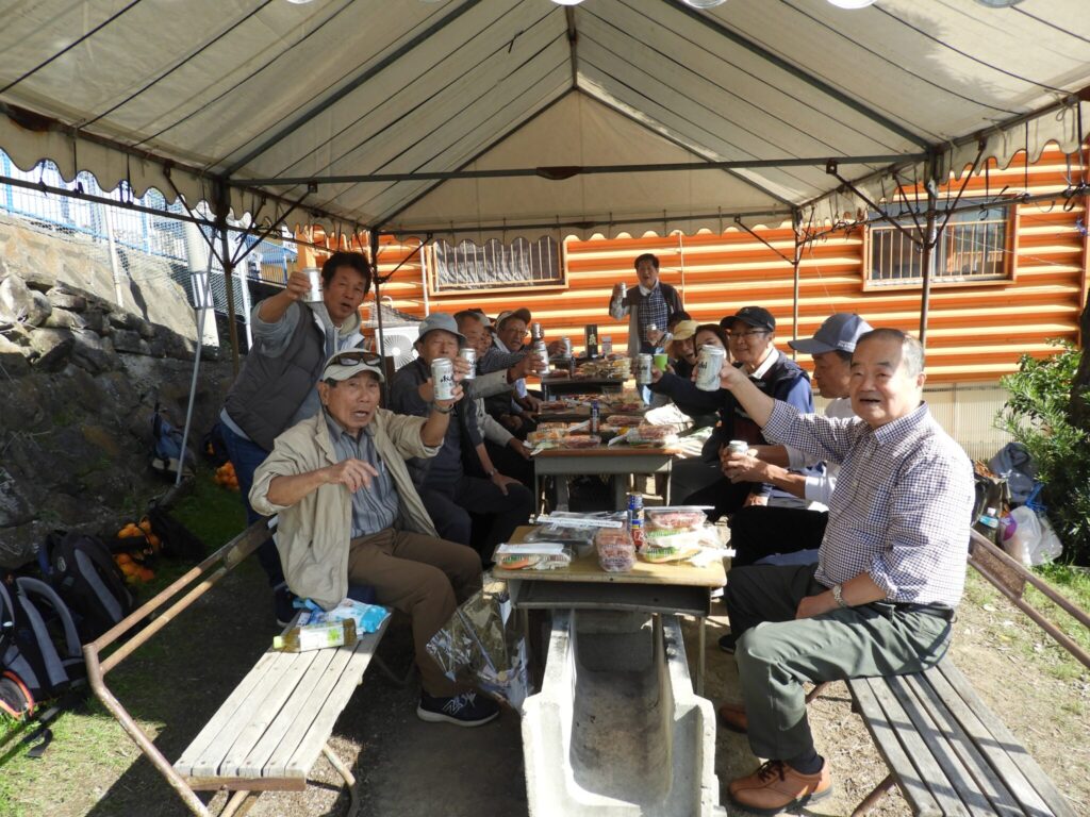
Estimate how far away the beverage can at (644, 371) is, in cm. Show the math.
Endpoints: (643, 353), (643, 385)
Actual size ~ 14.5 cm
Size in pixels = 385 - 353 = 32 px
Focal length ~ 750 px
Depth = focal length * actual size / size in pixels = 750 * 14.5 / 32 = 339.8 cm
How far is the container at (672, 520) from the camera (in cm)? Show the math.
Endpoints: (644, 519), (706, 517)
Actual size ~ 17.6 cm
Size in pixels = sqrt((706 - 644)**2 + (519 - 517)**2) = 62 px
Depth = focal length * actual size / size in pixels = 750 * 17.6 / 62 = 212.9 cm
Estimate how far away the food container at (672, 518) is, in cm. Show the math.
Endpoints: (644, 518), (706, 518)
Actual size ~ 17.5 cm
Size in pixels = 706 - 644 = 62 px
Depth = focal length * actual size / size in pixels = 750 * 17.5 / 62 = 211.7 cm
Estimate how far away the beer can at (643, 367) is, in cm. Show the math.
Endpoints: (643, 353), (642, 384)
Actual size ~ 14.3 cm
Size in pixels = sqrt((643 - 642)**2 + (384 - 353)**2) = 31 px
Depth = focal length * actual size / size in pixels = 750 * 14.3 / 31 = 346.0 cm
